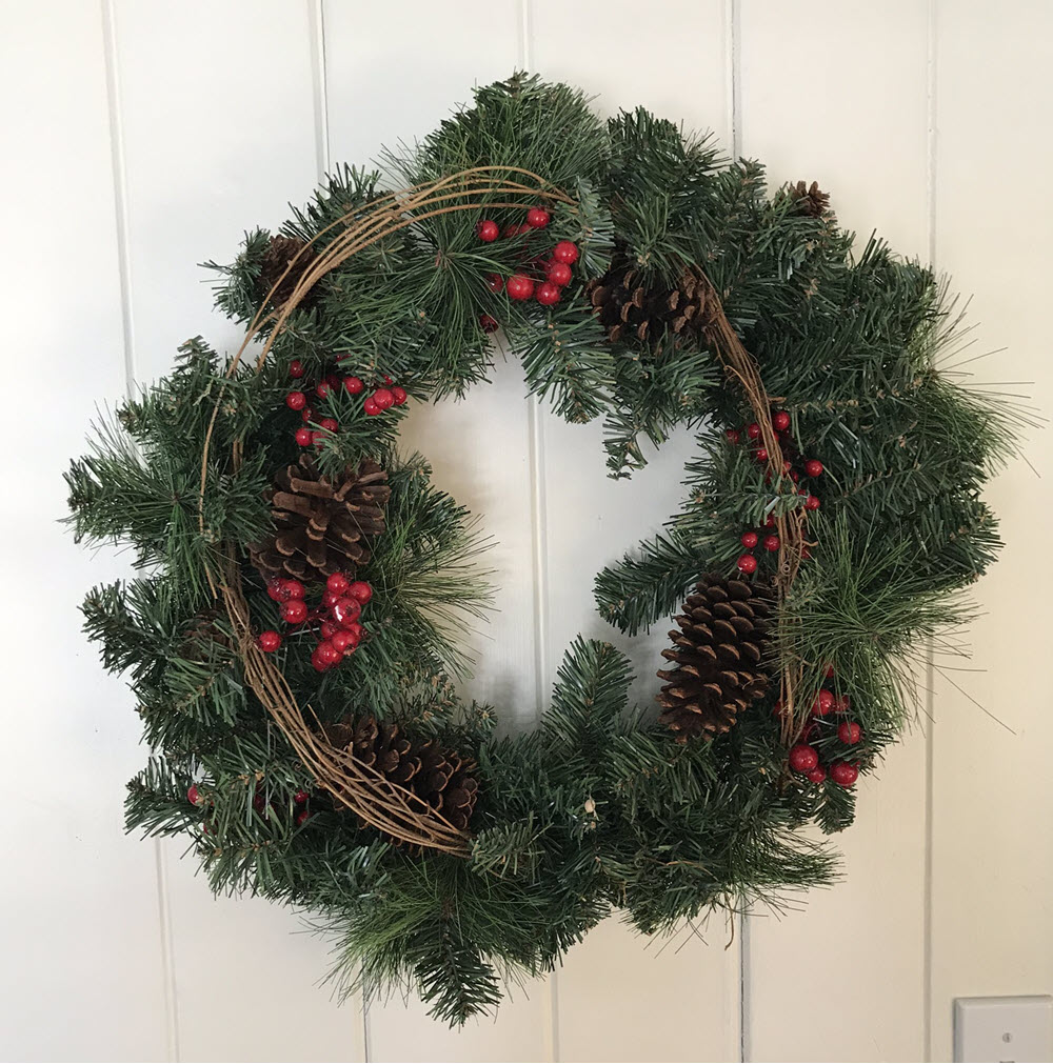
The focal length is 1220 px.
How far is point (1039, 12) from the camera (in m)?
0.85
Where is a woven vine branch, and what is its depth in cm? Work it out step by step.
Position in the image: (263, 671)
Opposite edges: (359, 815), (523, 172)
Apparent size = √((523 − 359)² + (815 − 172)²) = 664 px
Physical size ≈ 42.3 cm
Distance = focal length × physical size / apparent size = 1220 × 42.3 / 664 = 77.7 cm
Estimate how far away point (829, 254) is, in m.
0.78
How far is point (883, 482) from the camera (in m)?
0.79
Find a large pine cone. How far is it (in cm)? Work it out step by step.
Position in the image: (716, 656)
Opposite edges: (684, 741), (742, 581)
Apparent size = √((742 − 684)² + (741 − 581)²) = 170 px
Physical size ≈ 11.0 cm
Distance = focal length × physical size / apparent size = 1220 × 11.0 / 170 = 78.9 cm
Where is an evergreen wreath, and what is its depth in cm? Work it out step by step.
Position in the image: (393, 566)
Opposite edges: (131, 828), (891, 254)
Apparent size = √((891 − 131)² + (828 − 254)²) = 952 px
Physical size ≈ 61.2 cm
Distance = focal length × physical size / apparent size = 1220 × 61.2 / 952 = 78.4 cm
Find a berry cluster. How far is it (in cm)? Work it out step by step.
Position in the image: (788, 469)
Opposite edges: (754, 571), (783, 409)
Apparent size = √((783 − 754)² + (571 − 409)²) = 165 px
Physical size ≈ 10.9 cm
Distance = focal length × physical size / apparent size = 1220 × 10.9 / 165 = 80.6 cm
